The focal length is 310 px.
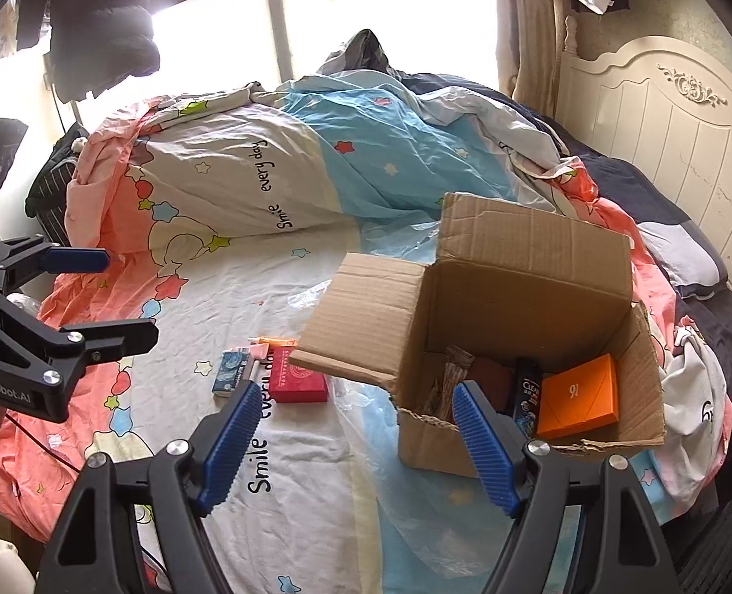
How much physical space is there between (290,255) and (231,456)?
51.1cm

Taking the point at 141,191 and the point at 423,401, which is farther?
the point at 141,191

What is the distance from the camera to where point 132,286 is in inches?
20.96

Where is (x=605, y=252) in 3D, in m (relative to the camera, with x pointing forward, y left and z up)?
(0.257, -0.262, 0.051)

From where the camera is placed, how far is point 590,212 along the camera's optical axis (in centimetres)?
49.4

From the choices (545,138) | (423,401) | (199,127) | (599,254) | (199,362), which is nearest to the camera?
(599,254)

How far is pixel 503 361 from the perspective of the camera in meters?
0.367

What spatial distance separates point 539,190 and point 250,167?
0.579m

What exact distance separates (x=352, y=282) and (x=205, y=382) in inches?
10.78

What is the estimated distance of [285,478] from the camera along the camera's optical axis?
29.2cm

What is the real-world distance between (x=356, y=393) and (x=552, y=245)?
28.1cm

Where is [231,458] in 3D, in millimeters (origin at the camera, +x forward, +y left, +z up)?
(80, 42, -51)

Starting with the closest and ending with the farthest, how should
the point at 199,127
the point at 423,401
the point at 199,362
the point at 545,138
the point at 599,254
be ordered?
the point at 599,254, the point at 423,401, the point at 199,362, the point at 545,138, the point at 199,127

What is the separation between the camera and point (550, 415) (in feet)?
0.936

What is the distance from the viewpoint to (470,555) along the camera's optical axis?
7.11 inches

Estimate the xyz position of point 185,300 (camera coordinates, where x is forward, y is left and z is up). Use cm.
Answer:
(50.0, 33.5, -0.5)

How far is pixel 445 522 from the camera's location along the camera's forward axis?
224 millimetres

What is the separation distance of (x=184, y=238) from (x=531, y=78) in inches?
59.73

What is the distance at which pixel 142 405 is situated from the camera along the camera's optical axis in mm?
350

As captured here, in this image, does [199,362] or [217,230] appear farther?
[217,230]

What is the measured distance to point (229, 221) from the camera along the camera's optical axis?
0.579 metres

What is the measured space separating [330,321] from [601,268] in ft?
0.930

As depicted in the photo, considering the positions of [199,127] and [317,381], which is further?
[199,127]
